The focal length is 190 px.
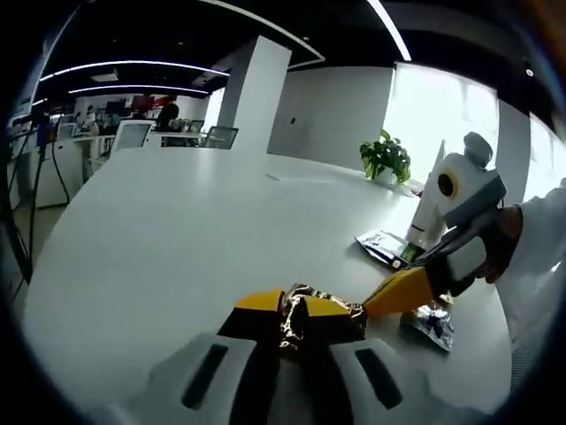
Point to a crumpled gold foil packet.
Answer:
[299,321]

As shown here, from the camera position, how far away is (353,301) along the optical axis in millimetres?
131

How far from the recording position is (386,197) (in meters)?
0.646

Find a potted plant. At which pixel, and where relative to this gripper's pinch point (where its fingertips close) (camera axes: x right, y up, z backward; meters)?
(386, 158), offset (0.611, 0.379, -0.868)

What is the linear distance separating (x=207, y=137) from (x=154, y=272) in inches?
91.80

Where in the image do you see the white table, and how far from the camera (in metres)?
(177, 230), 0.165 metres

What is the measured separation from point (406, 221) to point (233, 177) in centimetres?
43.2

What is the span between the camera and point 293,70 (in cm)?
327.3

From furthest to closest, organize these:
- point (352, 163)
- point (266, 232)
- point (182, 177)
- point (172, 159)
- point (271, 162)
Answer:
1. point (352, 163)
2. point (271, 162)
3. point (172, 159)
4. point (182, 177)
5. point (266, 232)

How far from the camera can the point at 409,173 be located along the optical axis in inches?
39.52

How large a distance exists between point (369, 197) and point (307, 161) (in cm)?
72.7

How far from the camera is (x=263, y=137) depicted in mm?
2853

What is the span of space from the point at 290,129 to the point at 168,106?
275.9 centimetres

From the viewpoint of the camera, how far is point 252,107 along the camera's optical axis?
2510mm

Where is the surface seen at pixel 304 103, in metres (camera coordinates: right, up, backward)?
(0.350, 2.108, -3.145)

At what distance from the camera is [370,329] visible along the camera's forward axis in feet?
0.342

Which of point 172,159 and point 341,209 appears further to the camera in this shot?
point 172,159

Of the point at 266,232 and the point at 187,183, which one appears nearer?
the point at 266,232

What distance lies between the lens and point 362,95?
7.789 feet

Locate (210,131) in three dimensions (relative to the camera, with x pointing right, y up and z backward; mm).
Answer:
(-934, 1003, -2018)
